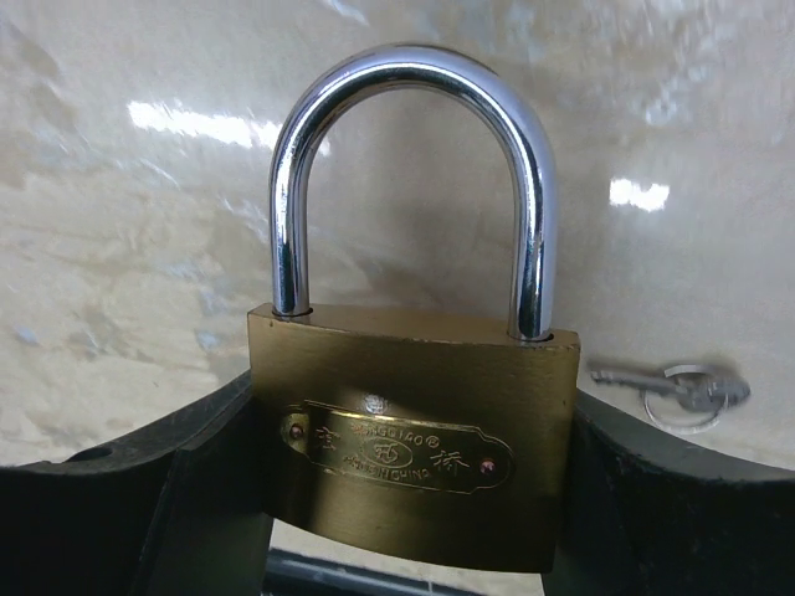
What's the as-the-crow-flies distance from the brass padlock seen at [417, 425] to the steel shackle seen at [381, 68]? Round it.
6 centimeters
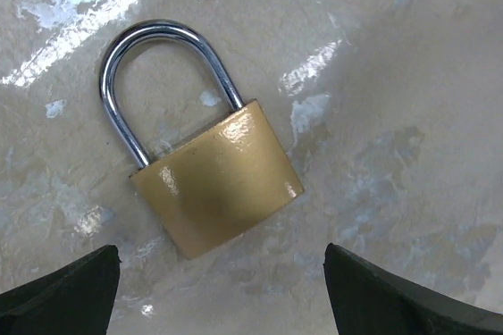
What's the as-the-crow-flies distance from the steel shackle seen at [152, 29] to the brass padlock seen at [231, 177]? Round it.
7 centimeters
